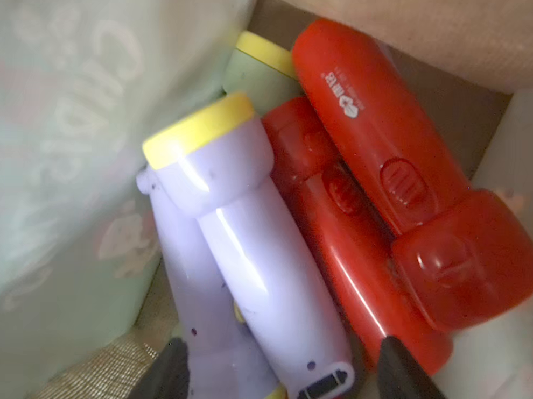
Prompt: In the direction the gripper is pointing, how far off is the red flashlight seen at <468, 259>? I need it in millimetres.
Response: 29mm

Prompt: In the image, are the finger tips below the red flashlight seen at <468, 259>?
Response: yes

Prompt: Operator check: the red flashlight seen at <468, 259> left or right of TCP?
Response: right

